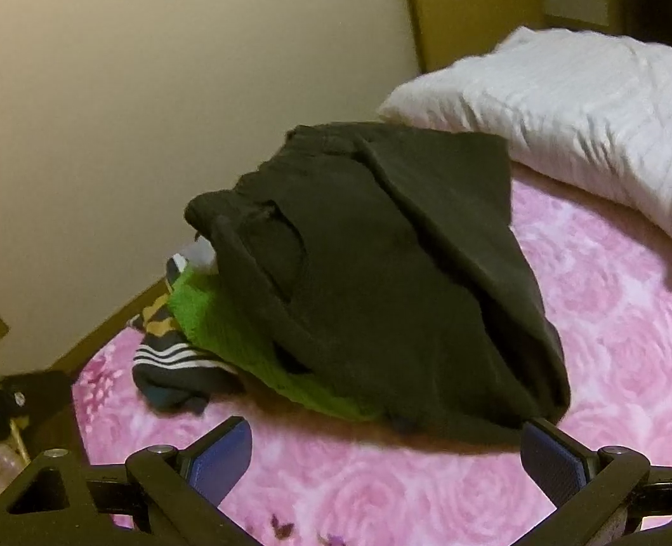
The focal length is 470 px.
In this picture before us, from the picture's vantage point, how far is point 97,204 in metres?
1.422

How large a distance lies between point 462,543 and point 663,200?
51.8cm

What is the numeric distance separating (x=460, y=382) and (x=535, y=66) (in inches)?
27.77

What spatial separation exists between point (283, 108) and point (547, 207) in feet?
4.145

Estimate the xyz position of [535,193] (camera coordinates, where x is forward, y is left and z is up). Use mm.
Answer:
(749, -330, 139)

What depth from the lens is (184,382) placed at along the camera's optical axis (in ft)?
1.975

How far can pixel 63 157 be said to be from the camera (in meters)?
1.282

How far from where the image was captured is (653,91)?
27.90 inches

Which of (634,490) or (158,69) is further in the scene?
(158,69)

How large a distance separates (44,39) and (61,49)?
0.069 m

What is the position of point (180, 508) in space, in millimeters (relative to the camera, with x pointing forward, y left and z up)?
(72, 27, -39)

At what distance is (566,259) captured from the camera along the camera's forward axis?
0.639 m

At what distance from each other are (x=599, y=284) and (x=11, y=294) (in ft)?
5.218

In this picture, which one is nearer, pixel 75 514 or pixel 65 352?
pixel 75 514

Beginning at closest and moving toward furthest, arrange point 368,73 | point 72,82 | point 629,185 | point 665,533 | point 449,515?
1. point 665,533
2. point 449,515
3. point 629,185
4. point 72,82
5. point 368,73

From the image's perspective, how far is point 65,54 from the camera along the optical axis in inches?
44.95

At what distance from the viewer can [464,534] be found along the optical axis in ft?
1.362

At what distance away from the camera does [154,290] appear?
5.499 ft

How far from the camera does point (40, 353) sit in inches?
56.91

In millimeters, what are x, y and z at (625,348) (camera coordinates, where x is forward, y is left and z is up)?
(510, -356, -86)

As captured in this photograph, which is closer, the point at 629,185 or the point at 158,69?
the point at 629,185

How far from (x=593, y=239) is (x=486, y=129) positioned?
264mm

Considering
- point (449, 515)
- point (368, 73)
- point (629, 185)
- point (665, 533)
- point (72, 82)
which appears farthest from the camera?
point (368, 73)
